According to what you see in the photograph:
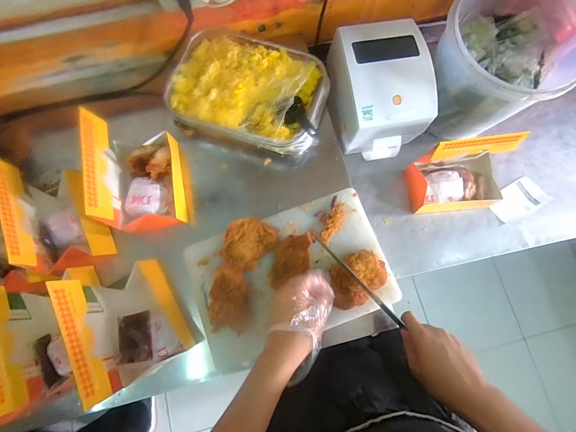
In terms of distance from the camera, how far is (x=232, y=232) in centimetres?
54.5

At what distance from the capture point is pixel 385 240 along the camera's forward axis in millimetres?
659

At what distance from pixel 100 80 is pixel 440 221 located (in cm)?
81.9

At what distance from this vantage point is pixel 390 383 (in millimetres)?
421

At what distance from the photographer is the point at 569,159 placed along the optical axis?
70.0 centimetres

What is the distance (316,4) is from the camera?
60.2 cm

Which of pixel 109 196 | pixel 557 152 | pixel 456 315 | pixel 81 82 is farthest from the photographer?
pixel 456 315

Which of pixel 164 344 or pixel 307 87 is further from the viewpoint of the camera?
pixel 307 87

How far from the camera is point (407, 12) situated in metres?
0.687

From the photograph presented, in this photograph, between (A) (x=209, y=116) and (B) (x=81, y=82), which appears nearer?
(A) (x=209, y=116)

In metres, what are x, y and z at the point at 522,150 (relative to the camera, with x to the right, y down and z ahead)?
(0.567, -0.158, 0.707)

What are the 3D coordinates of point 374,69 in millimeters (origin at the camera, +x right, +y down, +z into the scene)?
(167, -281, 562)

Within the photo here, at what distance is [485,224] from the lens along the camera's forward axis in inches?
26.14

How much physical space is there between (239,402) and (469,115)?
0.657m

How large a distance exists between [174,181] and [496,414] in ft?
1.907

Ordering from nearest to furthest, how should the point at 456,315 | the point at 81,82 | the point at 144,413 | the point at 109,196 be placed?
1. the point at 109,196
2. the point at 81,82
3. the point at 144,413
4. the point at 456,315

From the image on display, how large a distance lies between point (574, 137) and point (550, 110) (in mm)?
85

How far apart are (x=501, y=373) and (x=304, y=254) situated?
138.0 centimetres

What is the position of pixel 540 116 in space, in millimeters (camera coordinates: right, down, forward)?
(622, -246, 719)

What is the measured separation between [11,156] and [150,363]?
0.533 metres

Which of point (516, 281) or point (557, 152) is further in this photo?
point (516, 281)

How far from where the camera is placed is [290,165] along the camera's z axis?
0.617 metres

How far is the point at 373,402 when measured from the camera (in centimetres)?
35.1
